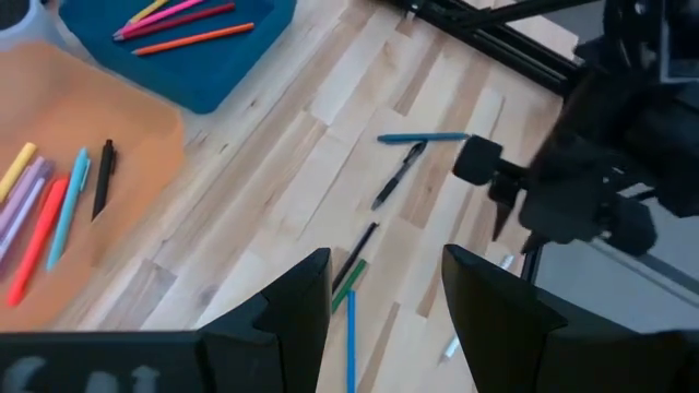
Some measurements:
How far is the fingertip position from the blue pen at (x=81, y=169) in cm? approximately 41.4 cm
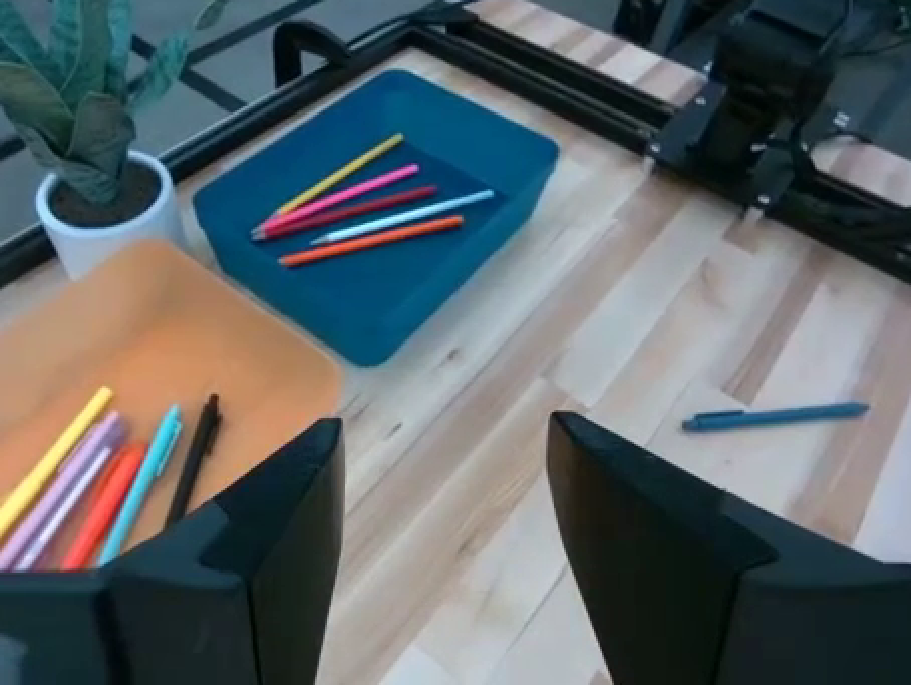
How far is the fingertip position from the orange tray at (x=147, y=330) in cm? approximately 41.6 cm
